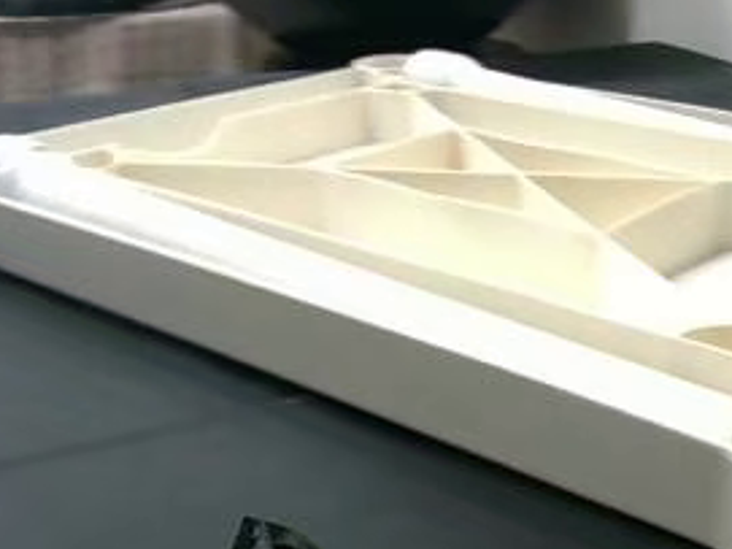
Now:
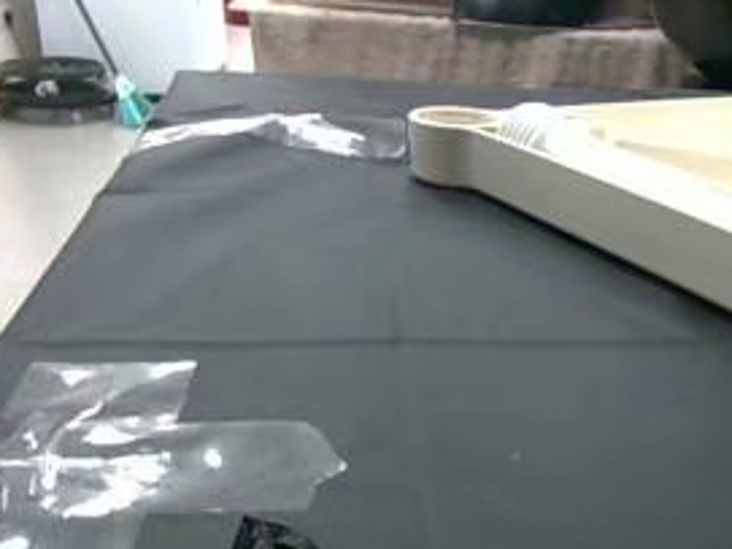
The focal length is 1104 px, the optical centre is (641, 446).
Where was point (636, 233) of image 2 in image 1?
[136, 288]
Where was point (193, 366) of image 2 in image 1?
out of view
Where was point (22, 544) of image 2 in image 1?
out of view
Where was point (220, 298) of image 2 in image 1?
out of view
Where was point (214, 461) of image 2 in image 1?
out of view
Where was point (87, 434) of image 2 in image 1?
out of view
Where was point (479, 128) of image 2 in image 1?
out of view
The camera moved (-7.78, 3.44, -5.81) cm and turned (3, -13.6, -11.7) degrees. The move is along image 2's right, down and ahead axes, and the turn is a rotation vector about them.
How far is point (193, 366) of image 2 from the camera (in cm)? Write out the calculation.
Match in image 1: out of view, so can't triangulate
Estimated depth ~ 39.6 cm
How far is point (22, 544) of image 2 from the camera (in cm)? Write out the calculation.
Match in image 1: out of view, so can't triangulate
Estimated depth ~ 28.7 cm
